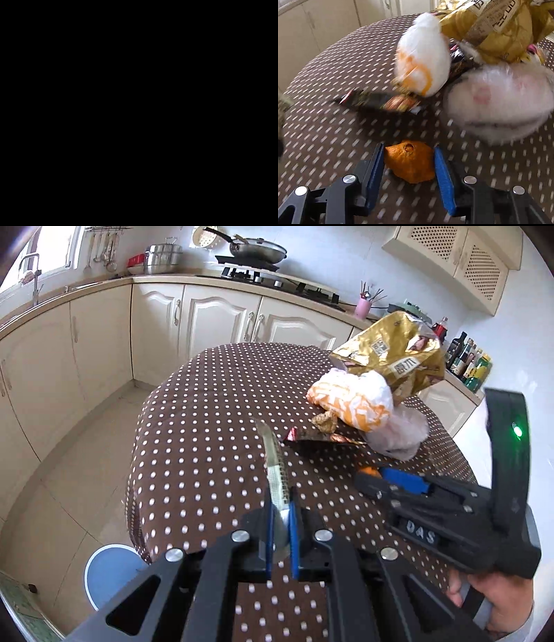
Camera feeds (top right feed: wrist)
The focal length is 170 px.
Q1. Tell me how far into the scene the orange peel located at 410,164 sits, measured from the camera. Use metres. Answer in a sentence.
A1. Looking through the camera, the orange peel located at 410,164 is about 0.107 meters away.

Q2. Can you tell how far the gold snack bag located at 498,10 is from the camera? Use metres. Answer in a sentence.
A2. Looking through the camera, the gold snack bag located at 498,10 is about 0.103 meters away.

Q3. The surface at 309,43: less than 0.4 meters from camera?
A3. No.

